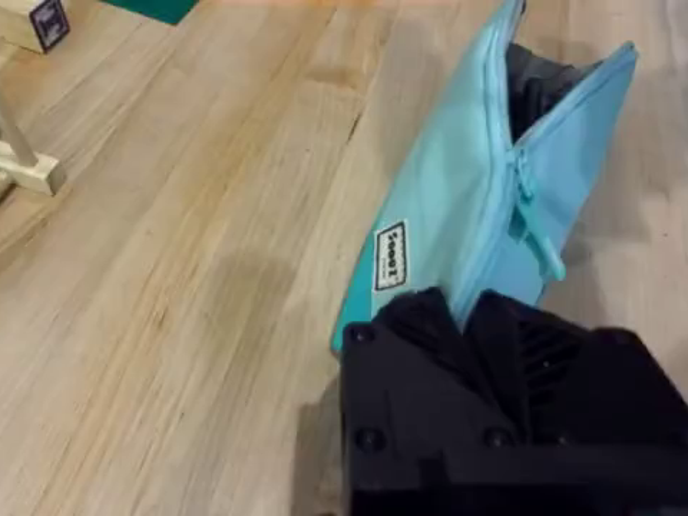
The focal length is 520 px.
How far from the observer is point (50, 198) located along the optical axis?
286 mm

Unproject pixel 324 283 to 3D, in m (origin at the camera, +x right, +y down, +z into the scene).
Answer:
(-0.010, 0.013, 0.280)

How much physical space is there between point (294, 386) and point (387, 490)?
16.0cm

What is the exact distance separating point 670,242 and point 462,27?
8.80 inches

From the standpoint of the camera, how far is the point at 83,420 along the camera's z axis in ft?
0.75

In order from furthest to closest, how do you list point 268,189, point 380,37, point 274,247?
point 380,37
point 268,189
point 274,247

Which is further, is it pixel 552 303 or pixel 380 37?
pixel 380 37

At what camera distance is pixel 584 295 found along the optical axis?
0.978 feet

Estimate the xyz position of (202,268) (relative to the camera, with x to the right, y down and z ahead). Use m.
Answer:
(-0.075, 0.006, 0.275)

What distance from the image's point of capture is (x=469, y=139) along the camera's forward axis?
0.23m

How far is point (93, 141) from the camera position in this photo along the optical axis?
1.019 feet

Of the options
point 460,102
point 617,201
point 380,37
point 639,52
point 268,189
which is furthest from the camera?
point 639,52

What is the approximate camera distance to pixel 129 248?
10.85 inches

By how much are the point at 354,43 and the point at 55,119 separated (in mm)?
212

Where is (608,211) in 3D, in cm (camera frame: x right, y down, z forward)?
(16.7, -2.9, 33.4)

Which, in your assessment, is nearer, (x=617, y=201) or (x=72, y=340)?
(x=72, y=340)

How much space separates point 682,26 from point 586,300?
0.32m

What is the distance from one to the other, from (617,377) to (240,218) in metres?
0.22

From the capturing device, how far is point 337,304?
0.900 feet

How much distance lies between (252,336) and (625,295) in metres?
0.21

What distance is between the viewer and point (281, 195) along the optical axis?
1.008 feet

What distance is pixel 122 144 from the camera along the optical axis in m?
0.31

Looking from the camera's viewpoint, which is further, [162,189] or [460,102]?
[162,189]
